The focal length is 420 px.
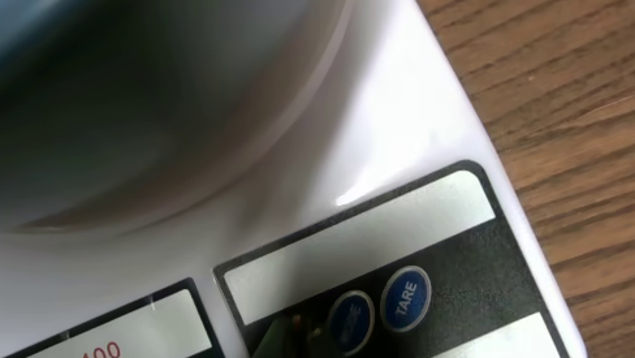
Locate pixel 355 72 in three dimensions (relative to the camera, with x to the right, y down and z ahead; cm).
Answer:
(0.9, -2.6, 10.6)

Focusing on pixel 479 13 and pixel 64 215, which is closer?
pixel 64 215

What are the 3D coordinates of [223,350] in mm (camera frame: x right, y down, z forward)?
(-22, 41, 98)

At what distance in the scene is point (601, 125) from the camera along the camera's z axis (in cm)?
12.4

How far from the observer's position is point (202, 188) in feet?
0.34

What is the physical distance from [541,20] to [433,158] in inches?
2.60

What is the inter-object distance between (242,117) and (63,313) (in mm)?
65

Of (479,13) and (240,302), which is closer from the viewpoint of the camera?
(240,302)

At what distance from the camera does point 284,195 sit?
102 mm

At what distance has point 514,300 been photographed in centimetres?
9.8

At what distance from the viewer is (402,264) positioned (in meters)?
0.10

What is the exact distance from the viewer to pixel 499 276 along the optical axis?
0.10 metres

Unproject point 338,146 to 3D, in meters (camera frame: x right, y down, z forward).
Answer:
(0.005, -0.008, 0.103)

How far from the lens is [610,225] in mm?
118

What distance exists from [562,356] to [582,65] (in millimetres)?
83

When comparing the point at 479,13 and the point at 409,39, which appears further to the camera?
the point at 479,13

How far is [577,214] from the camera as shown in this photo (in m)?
0.12

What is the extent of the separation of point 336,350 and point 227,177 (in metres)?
0.05

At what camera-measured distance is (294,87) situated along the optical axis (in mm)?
104

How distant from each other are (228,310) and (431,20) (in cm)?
10.4
